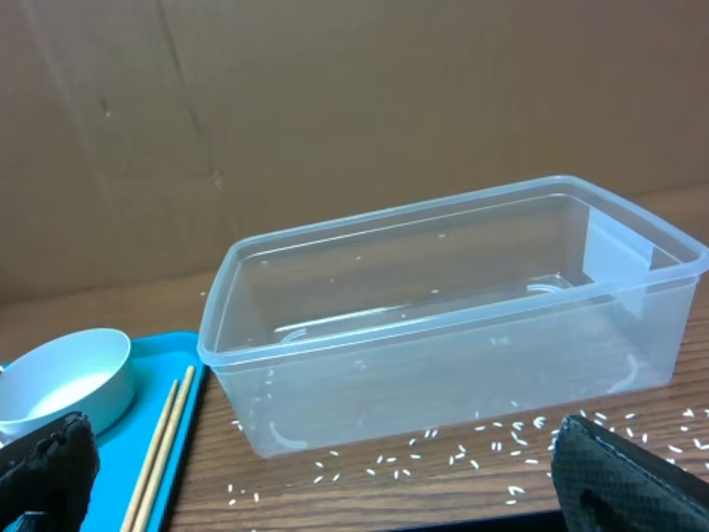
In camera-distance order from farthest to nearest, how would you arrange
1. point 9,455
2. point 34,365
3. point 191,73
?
point 191,73 → point 34,365 → point 9,455

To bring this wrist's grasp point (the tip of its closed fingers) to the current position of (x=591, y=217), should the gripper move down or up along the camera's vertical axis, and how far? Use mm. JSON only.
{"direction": "up", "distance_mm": 74}

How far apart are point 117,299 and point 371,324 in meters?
0.36

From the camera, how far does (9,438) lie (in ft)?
1.17

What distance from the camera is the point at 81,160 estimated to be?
57.3 centimetres

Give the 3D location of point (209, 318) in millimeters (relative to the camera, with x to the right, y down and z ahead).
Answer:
(-100, 36, 323)

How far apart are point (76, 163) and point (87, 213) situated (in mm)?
68

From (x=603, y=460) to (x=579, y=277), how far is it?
1.314 ft

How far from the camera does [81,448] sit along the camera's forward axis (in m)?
0.09

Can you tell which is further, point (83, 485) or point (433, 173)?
point (433, 173)

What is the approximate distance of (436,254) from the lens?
1.508 ft

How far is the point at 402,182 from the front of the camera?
607 millimetres

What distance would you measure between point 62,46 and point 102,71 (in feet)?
0.16

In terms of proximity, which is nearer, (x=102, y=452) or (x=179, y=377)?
(x=102, y=452)

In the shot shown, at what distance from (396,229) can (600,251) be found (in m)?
0.17

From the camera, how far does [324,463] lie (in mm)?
323

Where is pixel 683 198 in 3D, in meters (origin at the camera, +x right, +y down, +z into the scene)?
(0.390, -0.080, 0.593)

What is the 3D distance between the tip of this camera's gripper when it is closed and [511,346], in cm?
22.8

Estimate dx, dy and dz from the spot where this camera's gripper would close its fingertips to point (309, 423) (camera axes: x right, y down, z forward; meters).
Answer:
(-0.024, 0.070, 0.224)

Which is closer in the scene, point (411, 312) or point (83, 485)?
point (83, 485)

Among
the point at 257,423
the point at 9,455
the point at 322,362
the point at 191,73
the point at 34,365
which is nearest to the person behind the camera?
the point at 9,455

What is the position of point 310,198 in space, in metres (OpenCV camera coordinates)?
(-0.056, -0.086, 0.611)

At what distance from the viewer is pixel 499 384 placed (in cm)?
31.5

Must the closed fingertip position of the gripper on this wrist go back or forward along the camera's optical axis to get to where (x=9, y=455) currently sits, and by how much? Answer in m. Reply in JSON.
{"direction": "back", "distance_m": 0.025}

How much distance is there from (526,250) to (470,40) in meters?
0.25

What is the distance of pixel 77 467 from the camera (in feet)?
0.28

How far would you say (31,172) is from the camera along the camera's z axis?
1.893 feet
